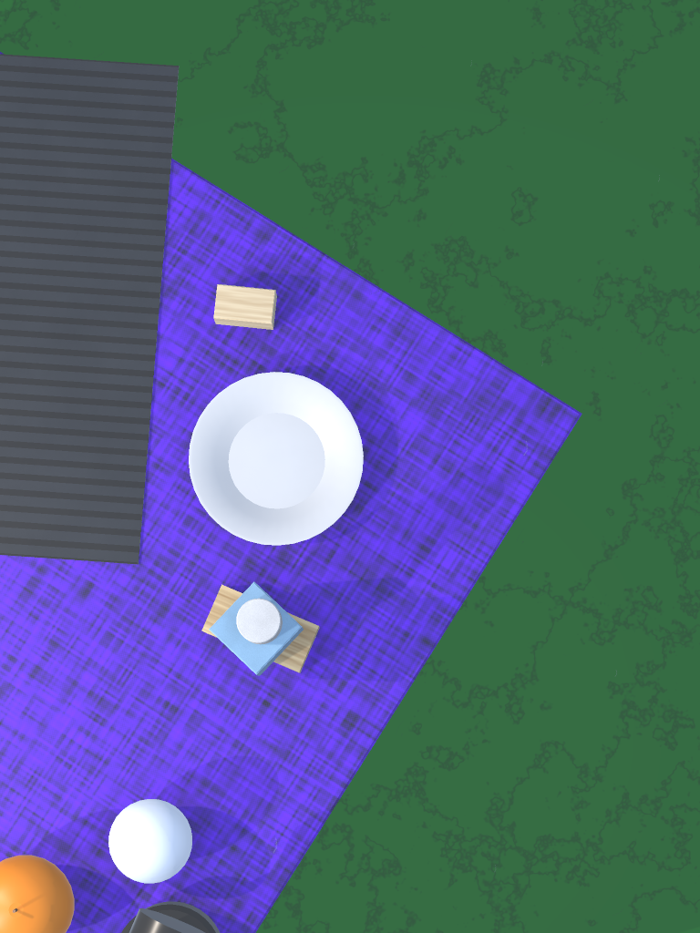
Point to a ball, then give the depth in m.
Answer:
(150, 841), 1.646 m

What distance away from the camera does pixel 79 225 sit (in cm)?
177.2

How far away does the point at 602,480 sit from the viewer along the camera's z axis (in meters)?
2.60

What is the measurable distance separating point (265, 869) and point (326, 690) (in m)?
0.15

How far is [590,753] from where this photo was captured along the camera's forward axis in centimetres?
255.7

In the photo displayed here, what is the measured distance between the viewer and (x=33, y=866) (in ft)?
5.42

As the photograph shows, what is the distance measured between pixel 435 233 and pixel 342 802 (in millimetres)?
716

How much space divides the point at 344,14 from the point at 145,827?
134.6cm

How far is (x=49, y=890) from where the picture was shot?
5.396 feet

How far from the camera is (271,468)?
174.4 centimetres

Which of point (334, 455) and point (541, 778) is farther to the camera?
point (541, 778)

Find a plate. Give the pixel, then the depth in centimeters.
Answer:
[275, 458], 174.5 centimeters

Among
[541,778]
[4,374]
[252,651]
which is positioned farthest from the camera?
[541,778]

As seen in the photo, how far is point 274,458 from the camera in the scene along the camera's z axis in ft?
5.73

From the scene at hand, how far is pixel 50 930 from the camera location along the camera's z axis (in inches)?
64.69

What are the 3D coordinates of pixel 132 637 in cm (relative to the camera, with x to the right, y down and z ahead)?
(-18.0, 14.1, 173.2)

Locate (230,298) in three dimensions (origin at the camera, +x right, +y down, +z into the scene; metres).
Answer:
(-0.099, -0.139, 1.737)

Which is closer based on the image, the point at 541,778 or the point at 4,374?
the point at 4,374

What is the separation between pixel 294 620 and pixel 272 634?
42 mm
